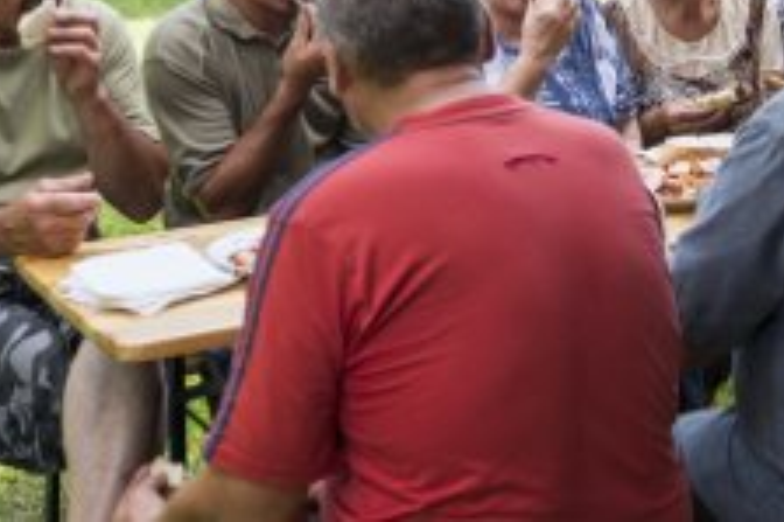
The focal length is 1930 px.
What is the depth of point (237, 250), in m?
3.04
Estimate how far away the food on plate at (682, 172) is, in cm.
355.3
